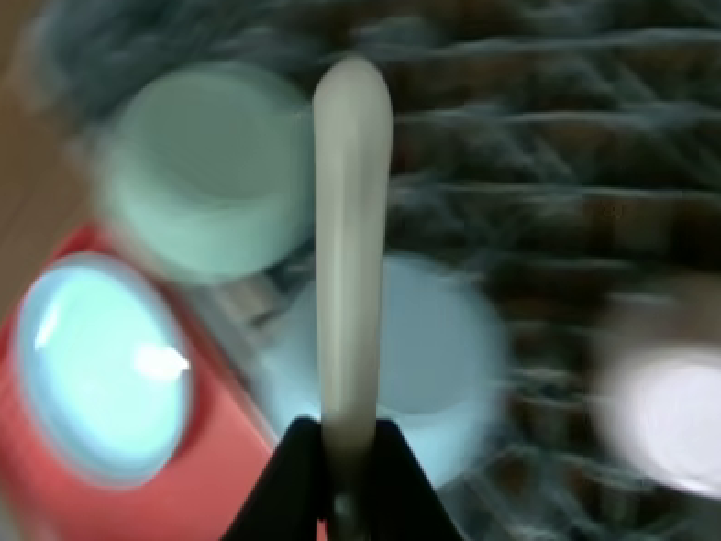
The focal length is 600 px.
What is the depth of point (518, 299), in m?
0.330
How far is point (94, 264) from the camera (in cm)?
47.2
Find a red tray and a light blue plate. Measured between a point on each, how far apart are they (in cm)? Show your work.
Red tray: at (160, 521), depth ≈ 49.0 cm
Light blue plate: at (99, 347), depth ≈ 49.1 cm
Gap across the image ≈ 15.3 cm
Depth gap = 49.1 - 49.0 = 0.1 cm
Total distance = √(gap across the image² + depth gap²) = √(15.3² + 0.1²) = 15.3 cm
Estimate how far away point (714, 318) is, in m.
0.254
